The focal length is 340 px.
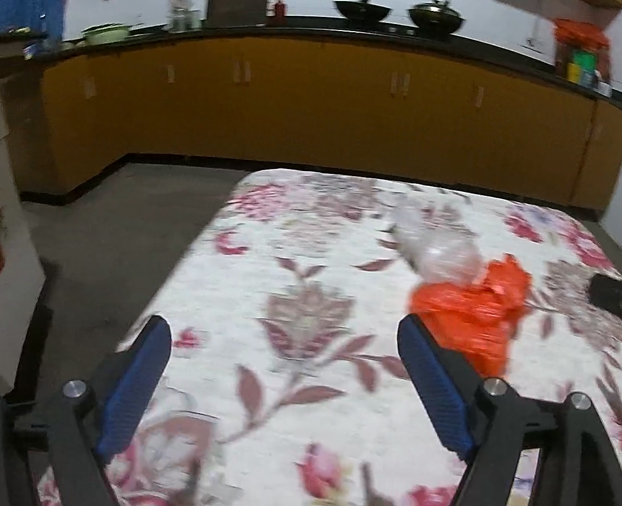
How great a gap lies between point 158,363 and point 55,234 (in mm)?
1519

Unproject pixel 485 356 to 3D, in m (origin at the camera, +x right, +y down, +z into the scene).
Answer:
(0.119, 0.071, 0.198)

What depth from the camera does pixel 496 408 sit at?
6.6 centimetres

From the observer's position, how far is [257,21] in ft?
5.55

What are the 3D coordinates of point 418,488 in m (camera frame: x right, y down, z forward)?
(0.062, 0.132, 0.146)

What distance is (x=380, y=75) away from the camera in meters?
1.39

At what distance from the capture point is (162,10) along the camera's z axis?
1704 millimetres

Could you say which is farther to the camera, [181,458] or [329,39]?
[329,39]

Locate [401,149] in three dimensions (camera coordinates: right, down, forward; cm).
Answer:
(45.7, -51.2, 157.7)

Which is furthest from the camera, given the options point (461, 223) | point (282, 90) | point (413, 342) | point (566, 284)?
point (282, 90)

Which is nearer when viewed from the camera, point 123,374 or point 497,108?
point 123,374

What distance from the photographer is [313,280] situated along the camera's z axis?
0.29 m

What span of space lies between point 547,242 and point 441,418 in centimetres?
40.7

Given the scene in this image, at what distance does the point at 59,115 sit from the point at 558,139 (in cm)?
256.1

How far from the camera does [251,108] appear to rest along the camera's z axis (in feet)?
5.08

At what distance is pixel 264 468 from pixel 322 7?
2.19m

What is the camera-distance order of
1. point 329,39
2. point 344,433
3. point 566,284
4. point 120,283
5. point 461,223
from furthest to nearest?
1. point 329,39
2. point 120,283
3. point 461,223
4. point 566,284
5. point 344,433

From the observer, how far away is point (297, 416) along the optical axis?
0.19 m

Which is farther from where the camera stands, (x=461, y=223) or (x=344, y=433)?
(x=461, y=223)

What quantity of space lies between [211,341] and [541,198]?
6.572 ft

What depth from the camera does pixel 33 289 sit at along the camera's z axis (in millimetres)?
654

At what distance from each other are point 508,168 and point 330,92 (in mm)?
1030

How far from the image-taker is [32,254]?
2.187 ft
